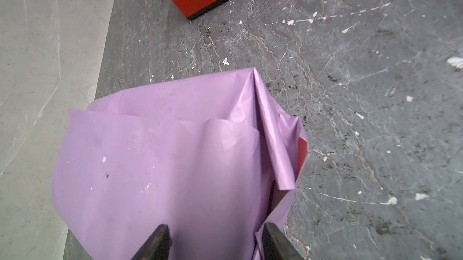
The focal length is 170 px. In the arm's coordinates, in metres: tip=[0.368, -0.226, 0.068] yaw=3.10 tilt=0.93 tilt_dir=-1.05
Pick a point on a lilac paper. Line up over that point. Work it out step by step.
Lilac paper: at (175, 153)
Going straight down, the gripper lands at: (215, 238)
Offset right in the picture ≈ -0.017 m
Offset up in the picture ≈ 0.044 m
Picture right, in the arm's axes = (cos(yaw), sin(yaw)) = (cos(3.10), sin(3.10)) = (-0.999, 0.042)
Picture up, in the arm's axes = (-sin(yaw), cos(yaw)) = (-0.042, -0.999)
Move = offset right × picture right + offset up × picture up = -0.017 × (-0.999, 0.042) + 0.044 × (-0.042, -0.999) = (0.015, -0.045) m
Target = tip + move = (0.368, -0.226) + (0.015, -0.045) = (0.383, -0.271) m
Distance to move = √(0.015² + (-0.045)²) = 0.047 m
Lined up already (within 0.02 m)? 0.047 ≥ 0.02, so no
